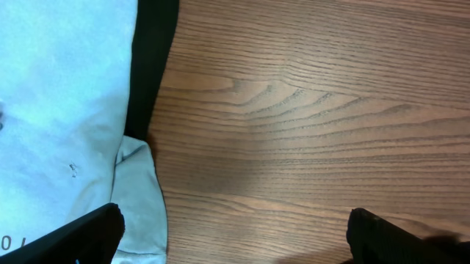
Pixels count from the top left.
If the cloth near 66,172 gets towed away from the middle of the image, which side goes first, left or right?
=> left
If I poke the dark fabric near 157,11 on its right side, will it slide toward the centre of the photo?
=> no
